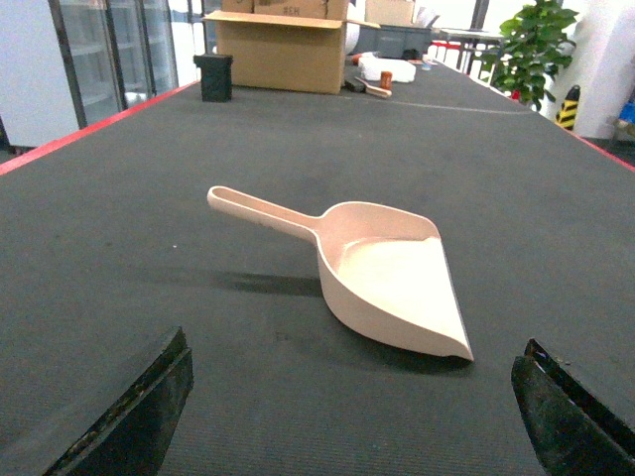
Taking its longest dimension, the handle at (232, 202) measures about 12.5 cm.
In this photo, of the red strip at (56, 144) and the handle at (232, 202), the one closer to the camera is the handle.
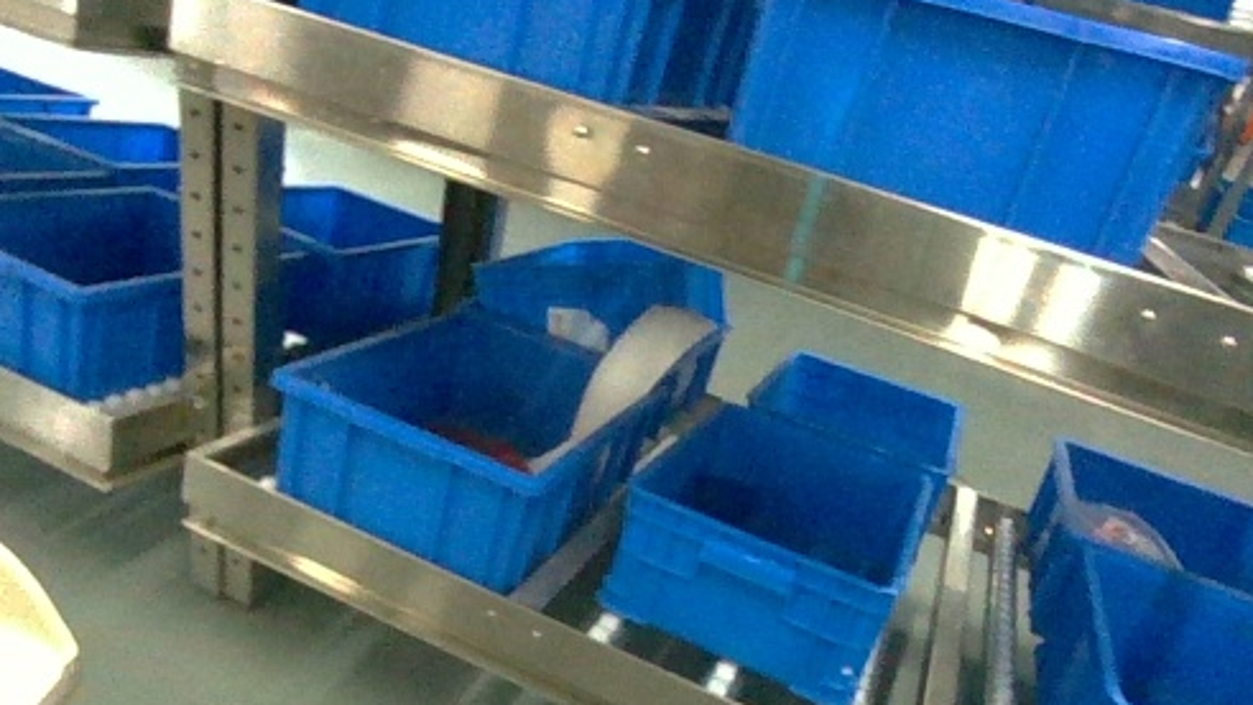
Taking its longest dimension, the blue crate at (1073, 121) measures about 33.8 cm.
